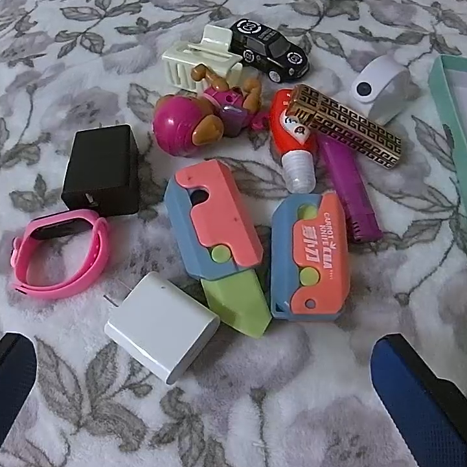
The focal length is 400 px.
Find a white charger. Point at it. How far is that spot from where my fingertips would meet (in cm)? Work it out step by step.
Where the fingertips would meet: at (200, 326), depth ≈ 13.1 cm
White charger: at (161, 326), depth ≈ 18.7 cm
Ahead = object depth − fingertip depth = 18.7 − 13.1 = 5.6 cm
Right of the fingertips ≈ -1.9 cm
Down from the fingertips ≈ 1.5 cm
Distance = √(ahead² + right² + down²) = √(5.6² + (-1.9)² + 1.5²) = 6.1 cm
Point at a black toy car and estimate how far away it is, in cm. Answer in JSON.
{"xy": [261, 48], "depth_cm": 27.6}
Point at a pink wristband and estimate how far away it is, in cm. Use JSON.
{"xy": [64, 223], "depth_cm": 23.1}
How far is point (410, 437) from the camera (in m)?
0.08
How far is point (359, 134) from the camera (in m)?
0.23
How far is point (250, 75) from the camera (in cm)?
29.1
